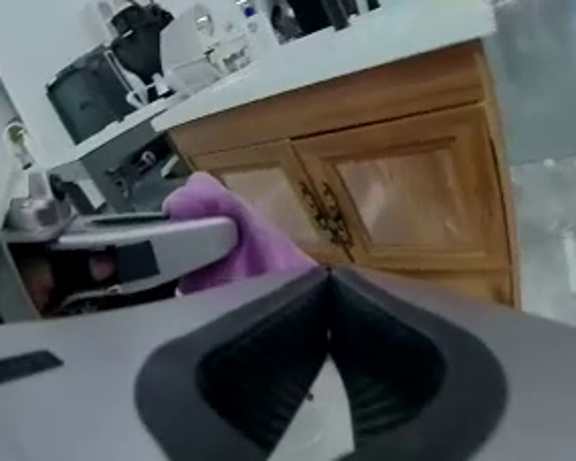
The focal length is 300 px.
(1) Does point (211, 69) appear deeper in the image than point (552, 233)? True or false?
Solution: True.
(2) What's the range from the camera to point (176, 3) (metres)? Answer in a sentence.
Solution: Point (176, 3) lies at roughly 3.64 meters from the camera.
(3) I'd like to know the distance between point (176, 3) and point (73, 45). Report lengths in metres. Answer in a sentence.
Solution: The real-world distance between point (176, 3) and point (73, 45) is approximately 1.86 meters.
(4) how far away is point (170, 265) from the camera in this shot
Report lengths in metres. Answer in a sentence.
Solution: Judging by eye, point (170, 265) is 0.17 meters from the camera.
